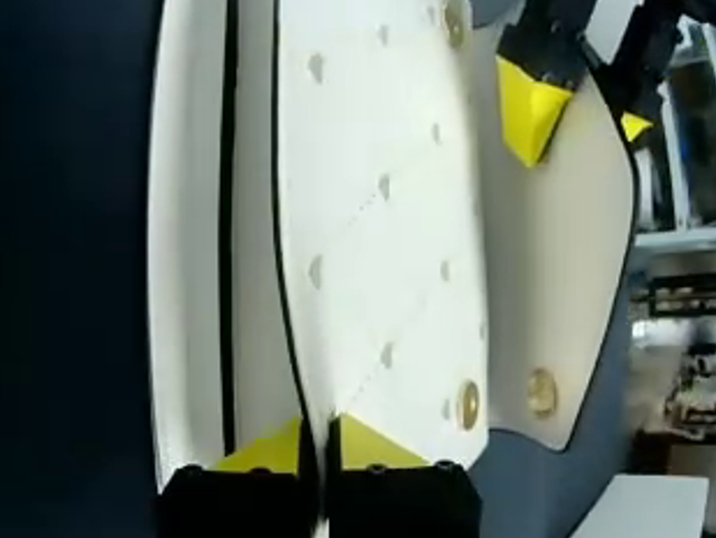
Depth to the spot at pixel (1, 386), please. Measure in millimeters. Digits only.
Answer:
100
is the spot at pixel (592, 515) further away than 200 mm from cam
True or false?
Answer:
true
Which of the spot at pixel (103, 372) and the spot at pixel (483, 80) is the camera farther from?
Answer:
spot at pixel (483, 80)
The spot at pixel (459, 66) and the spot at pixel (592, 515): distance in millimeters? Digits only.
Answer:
512
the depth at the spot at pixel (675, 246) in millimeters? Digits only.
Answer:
2064
